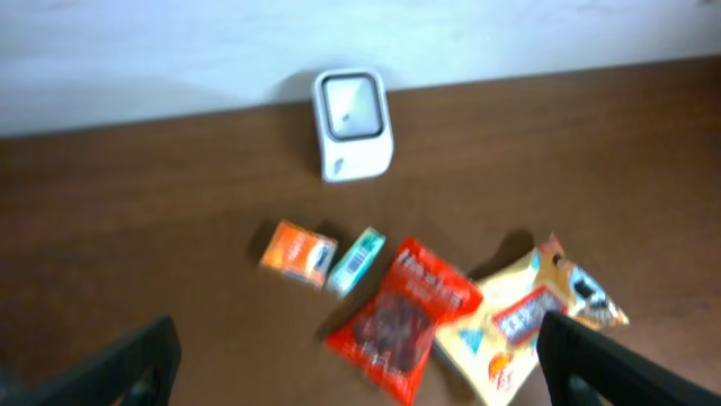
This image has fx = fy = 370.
Report the depth value at point (379, 301). Round it.

about 40 cm

Need depth of point (278, 17) from the camera. Round it.

about 41 cm

Between point (278, 17) and point (340, 266), what's the distance? Round it.

about 29 cm

Is it the case that point (455, 18) lies farther from the camera than point (573, 38)?

no

Tell me the distance from the viewpoint to point (204, 151). Round it.

about 49 cm

Can you see whether point (340, 266) or point (603, 18) is farther from the camera?

point (603, 18)

What is the Euclidean distance between point (379, 301) and point (573, 38)? Round it.

about 51 cm

